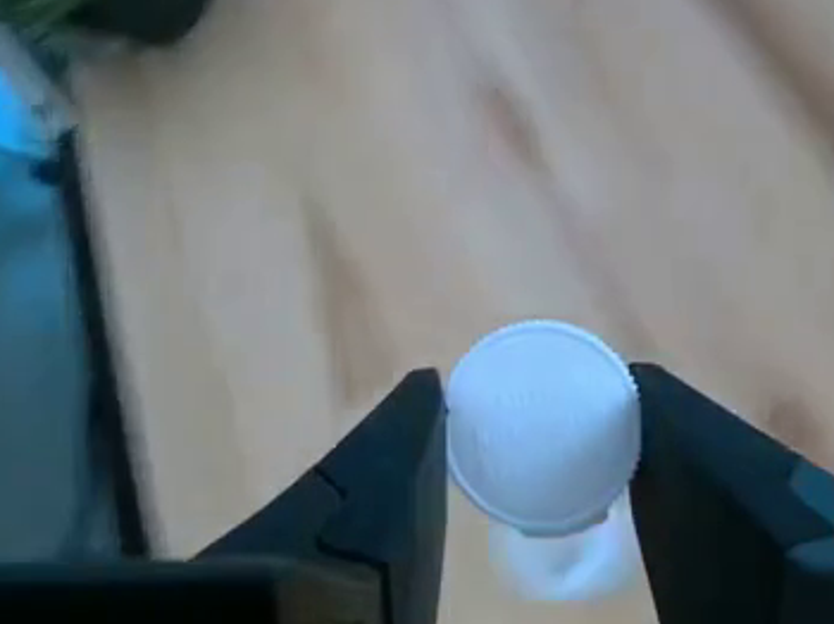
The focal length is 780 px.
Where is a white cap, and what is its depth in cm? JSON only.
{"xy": [542, 422], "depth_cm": 9.7}
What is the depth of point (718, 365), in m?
0.272
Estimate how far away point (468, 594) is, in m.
0.276
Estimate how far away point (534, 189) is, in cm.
32.3
